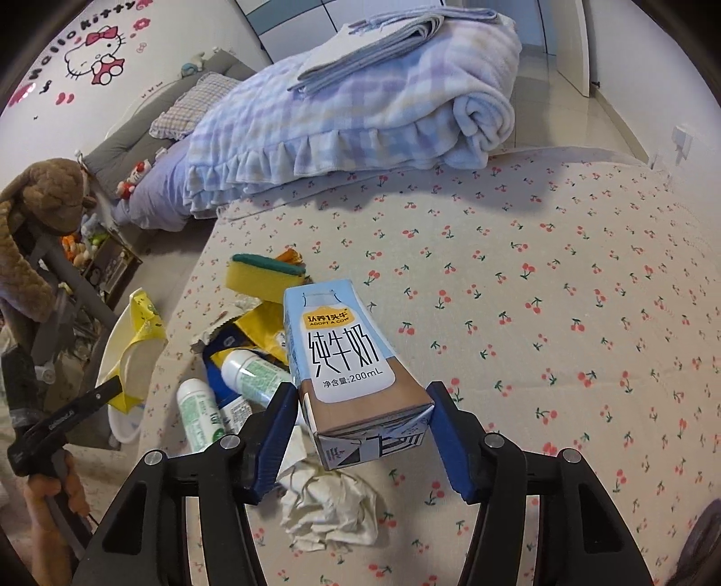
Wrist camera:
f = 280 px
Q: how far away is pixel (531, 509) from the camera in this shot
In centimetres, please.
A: 13.2 cm
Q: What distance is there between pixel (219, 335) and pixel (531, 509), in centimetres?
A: 30.9 cm
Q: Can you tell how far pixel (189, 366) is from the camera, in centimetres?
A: 30.3 cm
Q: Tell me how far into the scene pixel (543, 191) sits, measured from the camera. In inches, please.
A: 9.8 in
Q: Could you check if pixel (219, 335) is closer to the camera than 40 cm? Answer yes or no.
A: Yes
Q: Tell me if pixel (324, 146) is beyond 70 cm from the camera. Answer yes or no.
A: No
